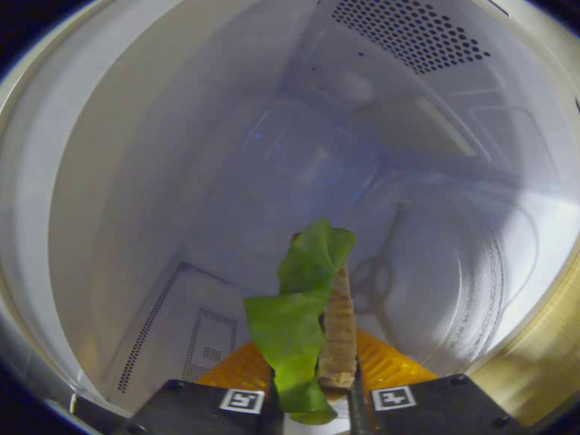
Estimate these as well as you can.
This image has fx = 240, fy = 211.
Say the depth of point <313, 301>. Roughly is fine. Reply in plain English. In camera coordinates, point <313, 301> has a depth of 4in.
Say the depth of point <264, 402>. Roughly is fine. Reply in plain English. In camera coordinates, point <264, 402> has a depth of 2in.
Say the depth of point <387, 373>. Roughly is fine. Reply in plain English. In camera coordinates, point <387, 373> has a depth of 3in.
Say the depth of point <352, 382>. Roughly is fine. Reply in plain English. In camera coordinates, point <352, 382> has a depth of 3in.
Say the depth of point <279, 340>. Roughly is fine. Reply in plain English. In camera coordinates, point <279, 340> has a depth of 4in.
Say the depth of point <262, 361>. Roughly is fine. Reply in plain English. In camera coordinates, point <262, 361> has a depth of 4in.
